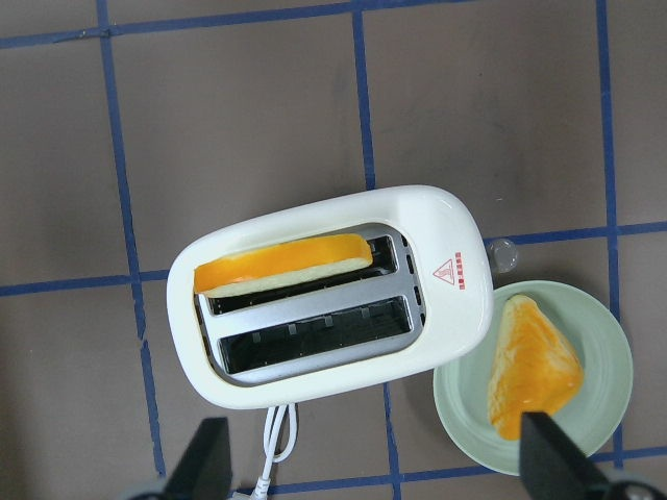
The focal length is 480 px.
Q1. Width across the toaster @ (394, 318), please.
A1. 128mm, roughly.

